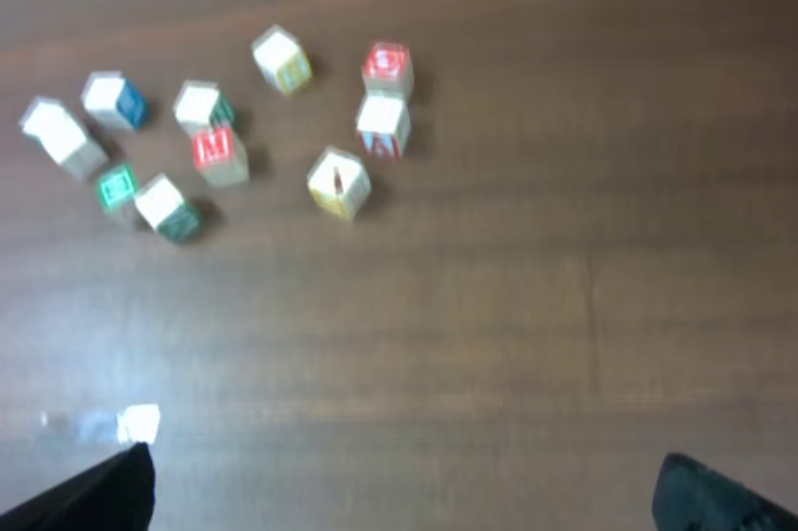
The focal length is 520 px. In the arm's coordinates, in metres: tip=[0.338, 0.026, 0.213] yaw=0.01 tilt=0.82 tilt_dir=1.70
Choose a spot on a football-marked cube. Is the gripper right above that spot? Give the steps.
Football-marked cube: at (278, 55)
Where the gripper would land: (455, 492)
Error right in the image ≈ -0.130 m
Error up in the image ≈ 0.324 m
Image right, in the arm's axes = (cos(yaw), sin(yaw)) = (cos(0.01), sin(0.01)) = (1.000, 0.010)
Image up, in the arm's axes = (-sin(yaw), cos(yaw)) = (-0.010, 1.000)
Move = error right × image right + error up × image up = -0.130 × (1.000, 0.010) + 0.324 × (-0.010, 1.000) = (-0.133, 0.323) m
New position = tip + move = (0.338, 0.026) + (-0.133, 0.323) = (0.205, 0.349) m
Length of the move = √((-0.133)² + 0.323²) = 0.349 m
Lined up (within 0.02 m)? 0.349 ≥ 0.02, so no
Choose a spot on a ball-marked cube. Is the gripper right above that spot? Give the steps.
Ball-marked cube: at (382, 121)
Where the gripper would land: (455, 492)
Error right in the image ≈ -0.044 m
Error up in the image ≈ 0.247 m
Image right, in the arm's axes = (cos(yaw), sin(yaw)) = (cos(0.01), sin(0.01)) = (1.000, 0.010)
Image up, in the arm's axes = (-sin(yaw), cos(yaw)) = (-0.010, 1.000)
Move = error right × image right + error up × image up = -0.044 × (1.000, 0.010) + 0.247 × (-0.010, 1.000) = (-0.046, 0.247) m
New position = tip + move = (0.338, 0.026) + (-0.046, 0.247) = (0.292, 0.273) m
Length of the move = √((-0.046)² + 0.247²) = 0.251 m
Lined up (within 0.02 m)? 0.251 ≥ 0.02, so no
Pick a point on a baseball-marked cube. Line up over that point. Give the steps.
Baseball-marked cube: at (169, 210)
Where the gripper would land: (455, 492)
Error right in the image ≈ -0.198 m
Error up in the image ≈ 0.187 m
Image right, in the arm's axes = (cos(yaw), sin(yaw)) = (cos(0.01), sin(0.01)) = (1.000, 0.010)
Image up, in the arm's axes = (-sin(yaw), cos(yaw)) = (-0.010, 1.000)
Move = error right × image right + error up × image up = -0.198 × (1.000, 0.010) + 0.187 × (-0.010, 1.000) = (-0.200, 0.185) m
New position = tip + move = (0.338, 0.026) + (-0.200, 0.185) = (0.138, 0.211) m
Length of the move = √((-0.200)² + 0.185²) = 0.272 m
Lined up to begin with (within 0.02 m)? 0.272 ≥ 0.02, so no
